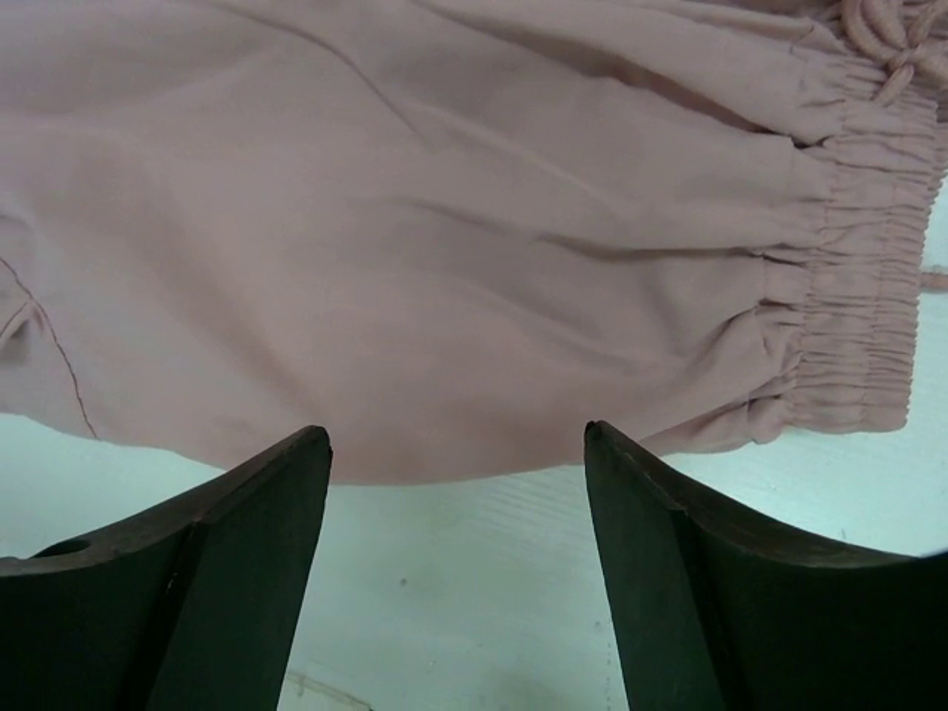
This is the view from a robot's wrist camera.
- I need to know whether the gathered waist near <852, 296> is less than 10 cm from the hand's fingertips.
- No
